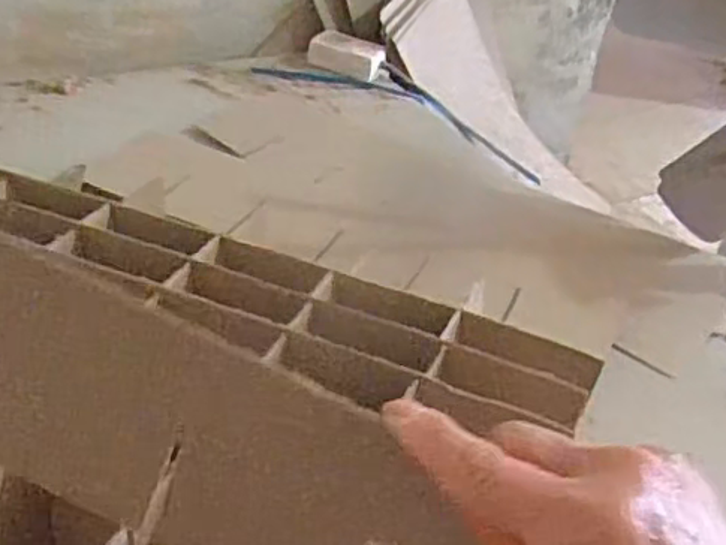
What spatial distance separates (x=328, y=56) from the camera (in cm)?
101.0

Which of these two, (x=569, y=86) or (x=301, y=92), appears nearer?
(x=301, y=92)

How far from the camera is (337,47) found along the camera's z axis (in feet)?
3.303

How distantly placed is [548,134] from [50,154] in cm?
85.4

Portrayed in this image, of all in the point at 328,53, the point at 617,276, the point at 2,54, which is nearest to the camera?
the point at 617,276

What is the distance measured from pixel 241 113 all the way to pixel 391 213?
23.7 cm

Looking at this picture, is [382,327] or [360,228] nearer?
[382,327]

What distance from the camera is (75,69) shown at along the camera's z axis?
915mm

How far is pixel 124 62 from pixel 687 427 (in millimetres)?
688

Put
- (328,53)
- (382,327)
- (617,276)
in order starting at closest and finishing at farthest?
(382,327)
(617,276)
(328,53)

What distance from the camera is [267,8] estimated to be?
100.0cm

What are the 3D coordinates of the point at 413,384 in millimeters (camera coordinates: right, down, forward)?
(27, 59, 449)

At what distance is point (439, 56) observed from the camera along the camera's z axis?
107.0 centimetres

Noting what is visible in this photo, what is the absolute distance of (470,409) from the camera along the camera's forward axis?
438 mm

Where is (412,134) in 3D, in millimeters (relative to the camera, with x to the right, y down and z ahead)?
(51, -145, 890)

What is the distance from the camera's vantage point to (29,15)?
2.866 ft

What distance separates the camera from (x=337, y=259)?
680mm

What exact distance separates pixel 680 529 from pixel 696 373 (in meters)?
0.481

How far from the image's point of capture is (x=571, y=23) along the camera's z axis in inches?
50.45

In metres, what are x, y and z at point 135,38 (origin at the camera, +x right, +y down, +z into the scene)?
(-0.255, -0.263, 0.941)

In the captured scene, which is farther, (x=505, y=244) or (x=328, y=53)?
(x=328, y=53)

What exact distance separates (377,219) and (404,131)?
182 millimetres

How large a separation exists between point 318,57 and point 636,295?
0.510 metres
